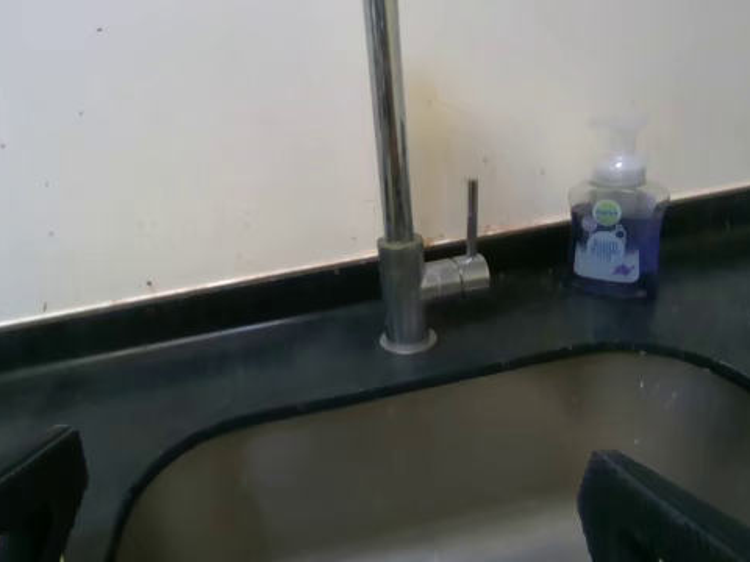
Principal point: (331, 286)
- From the spot where the gripper fingertips meet, where is the tall faucet? I want three numbers in mm, along the camera axes x right, y down, z forward.
= [71, -38, 321]
- How far is the soap bottle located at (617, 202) from the closed-fingertip point along each camera axis (x right, y down, z forward)? Report x, y, z in mm, measured from the fingertips.
= [253, -109, 355]
